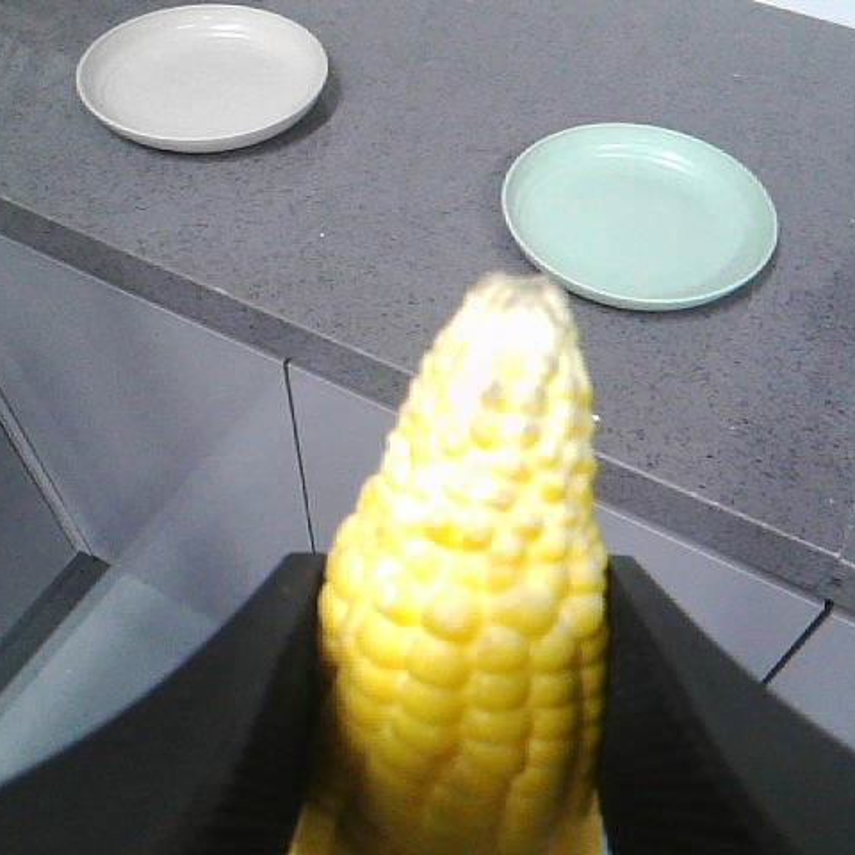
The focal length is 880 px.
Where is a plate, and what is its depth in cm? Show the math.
Pixel: (638, 214)
Edge pixels: (504, 216), (775, 216)
Span in the image = 775 − 504 = 271 px
Actual span ≈ 19.9 cm
Distance from the camera = focal length × actual span ÷ span in the image = 880 × 19.9 ÷ 271 = 64.6 cm
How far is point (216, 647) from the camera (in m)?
0.091
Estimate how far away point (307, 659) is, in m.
0.100
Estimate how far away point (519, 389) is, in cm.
10.4
